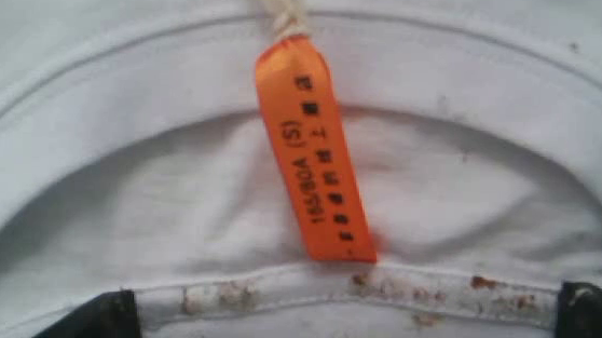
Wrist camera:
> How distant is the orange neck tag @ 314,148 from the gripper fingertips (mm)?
Distance is 47 mm.
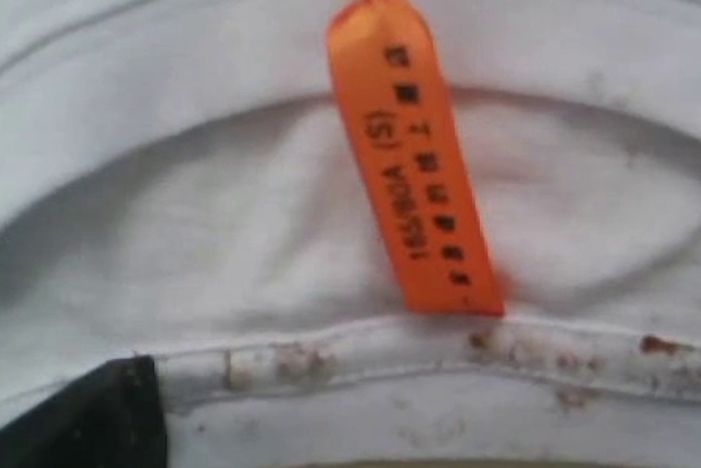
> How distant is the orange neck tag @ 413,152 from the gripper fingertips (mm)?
Distance is 47 mm.
